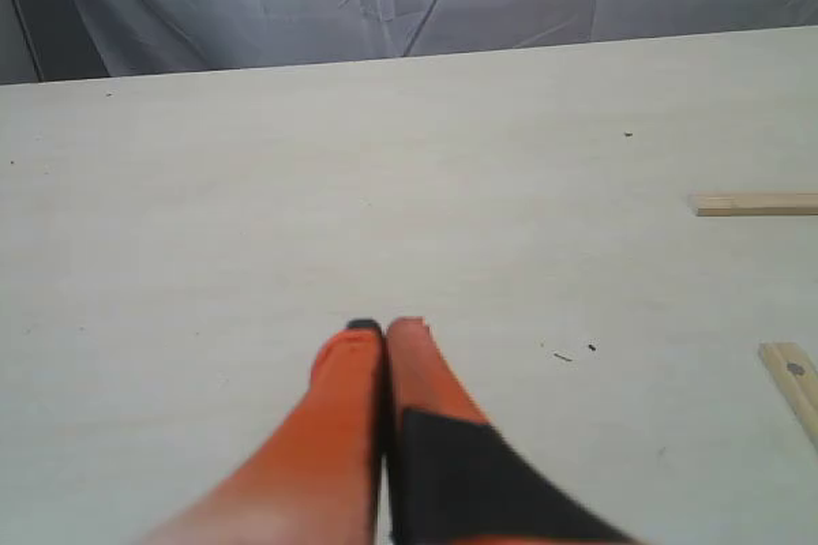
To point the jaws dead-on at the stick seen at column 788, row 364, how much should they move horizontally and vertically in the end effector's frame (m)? Right: 0.201 metres, down: 0.128 metres.
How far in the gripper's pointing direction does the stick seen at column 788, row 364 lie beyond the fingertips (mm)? 183 millimetres.
